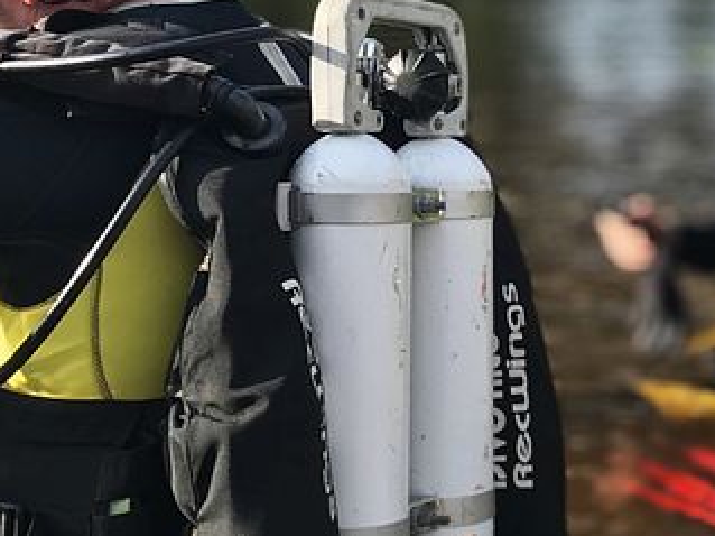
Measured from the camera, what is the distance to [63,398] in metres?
3.02

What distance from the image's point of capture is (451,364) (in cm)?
307

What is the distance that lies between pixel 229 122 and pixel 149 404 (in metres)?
0.47

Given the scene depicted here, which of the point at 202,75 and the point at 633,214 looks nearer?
the point at 202,75

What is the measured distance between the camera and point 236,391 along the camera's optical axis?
9.23 ft

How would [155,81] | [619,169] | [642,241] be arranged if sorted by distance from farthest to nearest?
[619,169], [642,241], [155,81]

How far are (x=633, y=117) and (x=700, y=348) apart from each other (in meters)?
5.39

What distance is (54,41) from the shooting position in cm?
281

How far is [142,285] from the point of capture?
116 inches

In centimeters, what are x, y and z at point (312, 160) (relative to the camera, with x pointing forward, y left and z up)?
(285, 6, 15)

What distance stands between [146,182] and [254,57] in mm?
331

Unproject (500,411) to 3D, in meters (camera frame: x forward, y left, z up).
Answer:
(3.27, -0.24, -0.24)

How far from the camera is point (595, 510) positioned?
4801 mm

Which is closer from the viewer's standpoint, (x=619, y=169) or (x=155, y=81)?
(x=155, y=81)

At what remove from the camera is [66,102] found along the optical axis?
2.85m

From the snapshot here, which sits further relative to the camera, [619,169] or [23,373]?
[619,169]

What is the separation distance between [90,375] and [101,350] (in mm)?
46

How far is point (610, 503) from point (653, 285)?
1.87 ft

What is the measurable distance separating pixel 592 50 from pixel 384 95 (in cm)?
1149

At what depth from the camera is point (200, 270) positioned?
9.46 feet

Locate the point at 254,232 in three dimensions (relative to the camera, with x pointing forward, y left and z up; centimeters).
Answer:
(281, 14, 5)

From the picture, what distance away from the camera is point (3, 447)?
308 centimetres

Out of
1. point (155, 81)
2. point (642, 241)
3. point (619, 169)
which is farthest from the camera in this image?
point (619, 169)
